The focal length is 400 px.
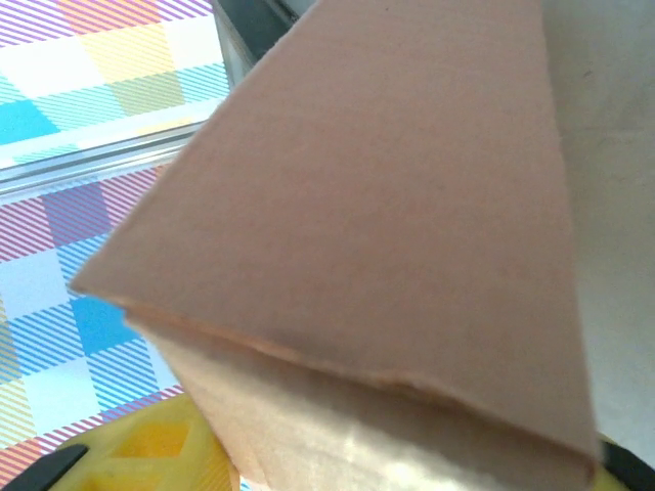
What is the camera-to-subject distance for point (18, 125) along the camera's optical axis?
0.52m

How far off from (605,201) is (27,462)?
2.462 feet

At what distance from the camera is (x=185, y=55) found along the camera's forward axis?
49.0 centimetres

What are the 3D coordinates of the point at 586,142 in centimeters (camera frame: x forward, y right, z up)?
(9.2, 6.1, 2.4)

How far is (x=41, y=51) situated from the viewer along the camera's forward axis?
0.41 metres

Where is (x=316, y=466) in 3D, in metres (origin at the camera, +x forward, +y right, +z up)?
(0.061, -0.001, -0.033)

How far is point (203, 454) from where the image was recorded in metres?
0.06

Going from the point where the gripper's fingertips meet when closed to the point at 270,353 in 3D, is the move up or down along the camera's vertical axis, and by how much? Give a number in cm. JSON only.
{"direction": "up", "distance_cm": 2.2}

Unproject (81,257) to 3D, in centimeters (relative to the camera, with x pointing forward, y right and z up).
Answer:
(62.7, -37.9, -1.6)

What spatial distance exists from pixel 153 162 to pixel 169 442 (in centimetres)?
66.6

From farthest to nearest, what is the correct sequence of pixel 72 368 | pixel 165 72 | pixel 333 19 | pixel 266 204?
pixel 72 368 → pixel 165 72 → pixel 333 19 → pixel 266 204

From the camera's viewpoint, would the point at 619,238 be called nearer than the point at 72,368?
Yes

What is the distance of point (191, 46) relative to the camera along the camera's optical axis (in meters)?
0.48

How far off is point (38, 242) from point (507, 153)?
729 mm

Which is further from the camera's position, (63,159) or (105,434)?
(63,159)

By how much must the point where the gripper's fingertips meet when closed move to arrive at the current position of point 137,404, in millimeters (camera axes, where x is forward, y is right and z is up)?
(513, -282, -204)

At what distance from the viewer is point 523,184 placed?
0.193ft

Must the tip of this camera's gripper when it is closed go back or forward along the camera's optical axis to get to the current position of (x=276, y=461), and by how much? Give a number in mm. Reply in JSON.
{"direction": "back", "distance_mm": 25}

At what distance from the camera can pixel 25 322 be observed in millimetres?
598

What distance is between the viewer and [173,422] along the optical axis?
0.07 meters

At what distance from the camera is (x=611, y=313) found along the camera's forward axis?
0.326 feet

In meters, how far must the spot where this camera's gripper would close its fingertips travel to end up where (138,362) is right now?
0.61

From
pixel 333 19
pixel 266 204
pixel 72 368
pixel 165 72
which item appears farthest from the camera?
pixel 72 368

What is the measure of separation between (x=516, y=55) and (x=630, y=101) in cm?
2.8

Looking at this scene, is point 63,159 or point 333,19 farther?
point 63,159

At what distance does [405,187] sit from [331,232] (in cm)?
1.3

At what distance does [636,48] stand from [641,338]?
64mm
